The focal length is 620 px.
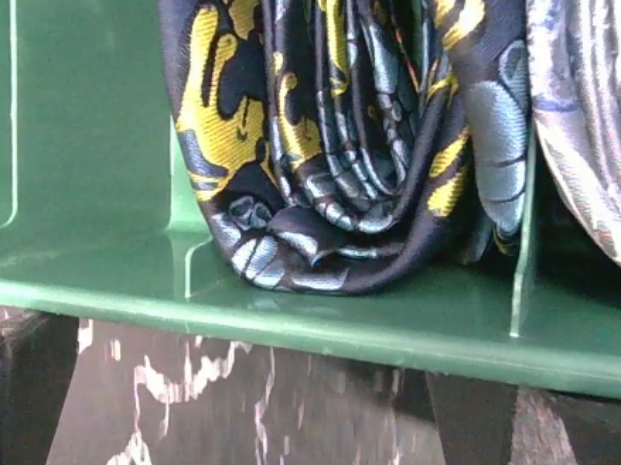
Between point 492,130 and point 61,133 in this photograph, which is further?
point 61,133

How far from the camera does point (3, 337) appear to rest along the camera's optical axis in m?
0.110

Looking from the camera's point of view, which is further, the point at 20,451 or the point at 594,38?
the point at 20,451

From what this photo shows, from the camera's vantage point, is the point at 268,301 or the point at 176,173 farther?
the point at 176,173

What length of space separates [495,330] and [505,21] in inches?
1.83

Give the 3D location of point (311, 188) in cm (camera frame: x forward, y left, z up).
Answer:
(12.2, 0.0, 0.9)

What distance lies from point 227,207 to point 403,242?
0.034 metres

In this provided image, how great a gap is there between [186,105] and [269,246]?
0.099 ft

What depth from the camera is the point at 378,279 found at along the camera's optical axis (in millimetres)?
110

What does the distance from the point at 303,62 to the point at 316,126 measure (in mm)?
13

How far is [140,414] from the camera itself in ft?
0.730

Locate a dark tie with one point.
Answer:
[314,105]

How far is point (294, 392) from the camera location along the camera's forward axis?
0.647ft

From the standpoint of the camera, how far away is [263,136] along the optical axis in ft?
0.403

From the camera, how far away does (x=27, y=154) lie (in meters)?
0.141

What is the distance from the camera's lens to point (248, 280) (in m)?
0.113

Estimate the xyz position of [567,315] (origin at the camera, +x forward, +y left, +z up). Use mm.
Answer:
(100, -41, -13)

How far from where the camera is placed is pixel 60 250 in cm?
14.8
